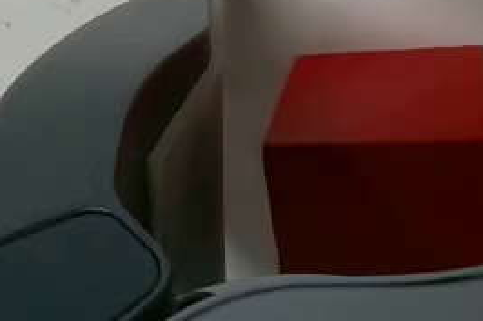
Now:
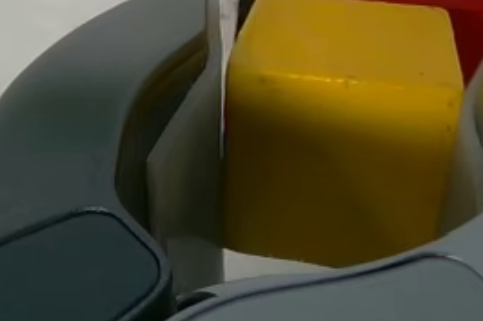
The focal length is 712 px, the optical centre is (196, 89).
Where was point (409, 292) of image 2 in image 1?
on the gripper
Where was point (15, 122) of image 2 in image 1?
on the gripper
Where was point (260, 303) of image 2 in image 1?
on the gripper
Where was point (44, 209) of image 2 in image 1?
on the gripper
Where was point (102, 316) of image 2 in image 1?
on the gripper
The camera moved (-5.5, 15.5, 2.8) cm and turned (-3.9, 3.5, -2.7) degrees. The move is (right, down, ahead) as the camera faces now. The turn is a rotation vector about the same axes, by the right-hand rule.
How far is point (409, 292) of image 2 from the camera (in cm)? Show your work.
In image 1: it moves with the camera, so can't triangulate
Estimated depth ≈ 6.2 cm
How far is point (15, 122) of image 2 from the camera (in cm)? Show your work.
In image 1: it moves with the camera, so can't triangulate
Estimated depth ≈ 8.8 cm
